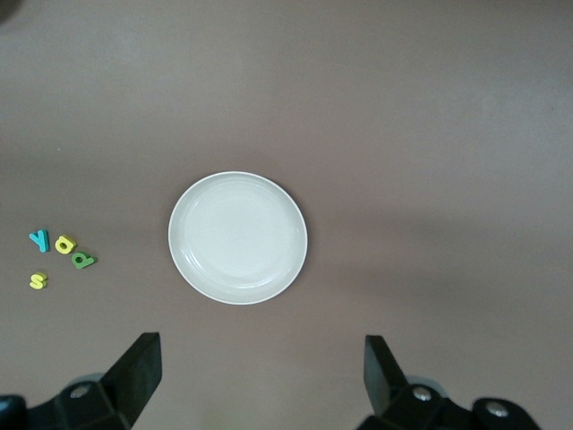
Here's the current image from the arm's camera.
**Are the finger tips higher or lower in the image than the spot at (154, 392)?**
Higher.

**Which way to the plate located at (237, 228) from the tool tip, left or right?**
Left.

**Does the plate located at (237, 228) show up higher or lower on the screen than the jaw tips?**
Higher.

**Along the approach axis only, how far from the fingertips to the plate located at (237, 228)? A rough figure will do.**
Roughly 35 cm.

